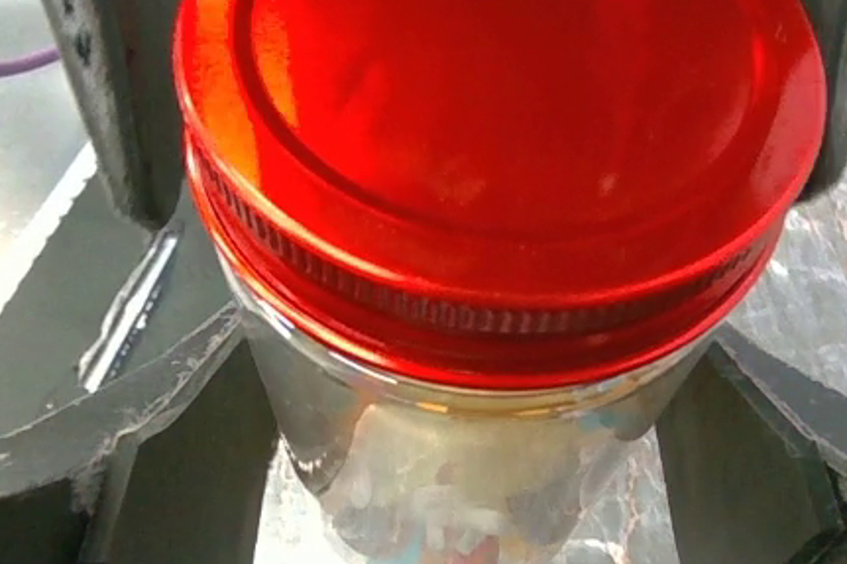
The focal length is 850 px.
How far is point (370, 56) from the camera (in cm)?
7.6
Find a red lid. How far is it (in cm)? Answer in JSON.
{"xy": [504, 73], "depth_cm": 7.7}
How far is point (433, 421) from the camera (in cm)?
7.9
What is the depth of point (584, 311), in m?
0.07
